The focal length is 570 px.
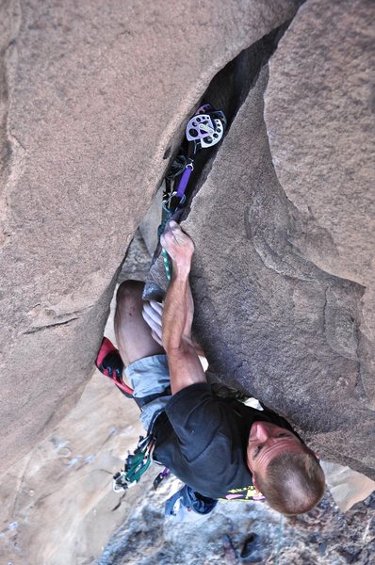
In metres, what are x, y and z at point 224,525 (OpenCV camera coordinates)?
(0.18, 1.20, 2.79)

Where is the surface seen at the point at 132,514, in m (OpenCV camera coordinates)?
(-0.27, 1.14, 2.79)

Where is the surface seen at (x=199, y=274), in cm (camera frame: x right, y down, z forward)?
(3, -2, 159)

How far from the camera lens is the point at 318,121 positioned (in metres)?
1.08

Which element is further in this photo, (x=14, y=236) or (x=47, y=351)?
(x=47, y=351)

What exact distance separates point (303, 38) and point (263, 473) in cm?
100

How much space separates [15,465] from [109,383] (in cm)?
52

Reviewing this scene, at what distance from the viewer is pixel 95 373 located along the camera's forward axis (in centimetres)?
247

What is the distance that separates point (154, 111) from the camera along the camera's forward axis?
1189mm

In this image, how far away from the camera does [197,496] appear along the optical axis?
5.84 ft

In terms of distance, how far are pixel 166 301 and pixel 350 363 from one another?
53cm

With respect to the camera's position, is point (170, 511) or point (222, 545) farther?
point (222, 545)

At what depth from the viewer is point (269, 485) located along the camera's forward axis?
4.60 ft

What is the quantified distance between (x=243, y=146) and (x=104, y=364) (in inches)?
37.7

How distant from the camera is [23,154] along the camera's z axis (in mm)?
1084

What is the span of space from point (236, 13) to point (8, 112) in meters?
0.47

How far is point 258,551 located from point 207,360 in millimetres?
1459

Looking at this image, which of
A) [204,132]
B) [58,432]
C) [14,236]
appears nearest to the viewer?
[14,236]

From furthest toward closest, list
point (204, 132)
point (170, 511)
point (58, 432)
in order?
point (58, 432)
point (170, 511)
point (204, 132)

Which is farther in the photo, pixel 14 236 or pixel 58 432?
pixel 58 432

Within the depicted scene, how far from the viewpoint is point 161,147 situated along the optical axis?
4.25ft

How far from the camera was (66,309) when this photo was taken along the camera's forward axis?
4.83ft

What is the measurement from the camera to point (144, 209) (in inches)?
56.7
